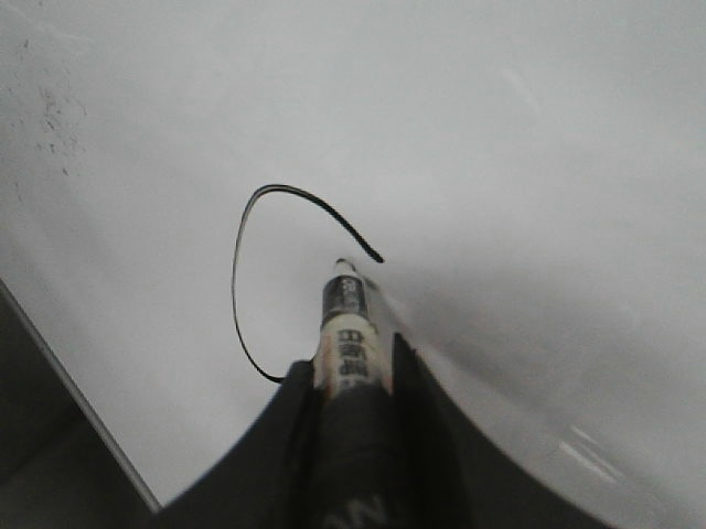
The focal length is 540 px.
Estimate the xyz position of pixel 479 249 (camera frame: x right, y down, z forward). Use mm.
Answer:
(37, -1, 154)

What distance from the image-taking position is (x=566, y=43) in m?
0.122

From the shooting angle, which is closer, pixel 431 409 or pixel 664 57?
pixel 431 409

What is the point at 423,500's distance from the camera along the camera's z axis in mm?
69

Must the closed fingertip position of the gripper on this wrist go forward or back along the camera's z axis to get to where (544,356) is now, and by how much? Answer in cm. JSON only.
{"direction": "forward", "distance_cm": 3.2}

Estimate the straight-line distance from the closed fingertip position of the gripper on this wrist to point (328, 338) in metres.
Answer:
0.018

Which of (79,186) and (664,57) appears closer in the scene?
(664,57)

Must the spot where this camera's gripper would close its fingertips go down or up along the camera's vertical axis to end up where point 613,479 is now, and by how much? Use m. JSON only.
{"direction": "down", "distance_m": 0.028}

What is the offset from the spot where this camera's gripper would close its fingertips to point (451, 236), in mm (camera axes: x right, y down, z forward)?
(27, -37, 43)

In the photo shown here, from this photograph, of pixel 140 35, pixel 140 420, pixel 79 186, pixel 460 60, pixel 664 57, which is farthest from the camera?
pixel 140 420

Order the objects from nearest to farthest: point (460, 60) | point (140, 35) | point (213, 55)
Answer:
point (460, 60), point (213, 55), point (140, 35)

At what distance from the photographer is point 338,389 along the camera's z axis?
0.097 m

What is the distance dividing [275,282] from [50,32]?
0.213 m

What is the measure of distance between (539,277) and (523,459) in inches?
2.38

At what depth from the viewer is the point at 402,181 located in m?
0.168

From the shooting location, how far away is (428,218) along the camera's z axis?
16.5 centimetres

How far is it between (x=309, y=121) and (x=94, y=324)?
297mm

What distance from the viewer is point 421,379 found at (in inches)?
3.88

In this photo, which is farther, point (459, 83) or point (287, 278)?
point (287, 278)

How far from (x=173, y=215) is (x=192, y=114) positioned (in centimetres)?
6.2

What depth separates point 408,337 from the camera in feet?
0.611

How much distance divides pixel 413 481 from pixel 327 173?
133 millimetres

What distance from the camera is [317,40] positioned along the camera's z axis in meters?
0.176

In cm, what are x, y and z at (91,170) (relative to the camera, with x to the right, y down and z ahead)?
(-15.9, -5.0, 33.6)

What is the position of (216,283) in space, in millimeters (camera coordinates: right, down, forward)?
(-66, 16, 271)

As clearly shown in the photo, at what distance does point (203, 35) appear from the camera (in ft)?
0.712

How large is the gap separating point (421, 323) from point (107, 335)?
0.970 ft
